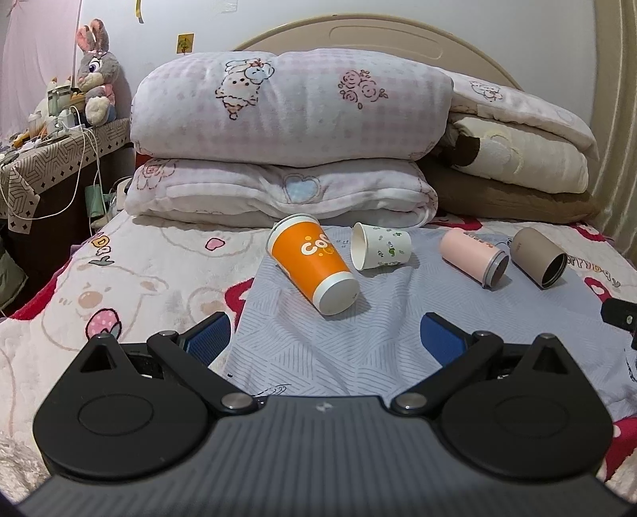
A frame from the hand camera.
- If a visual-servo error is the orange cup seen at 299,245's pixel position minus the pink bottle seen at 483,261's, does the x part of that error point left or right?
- Left.
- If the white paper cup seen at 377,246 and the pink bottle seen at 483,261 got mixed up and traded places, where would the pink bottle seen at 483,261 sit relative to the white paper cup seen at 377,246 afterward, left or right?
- Left.
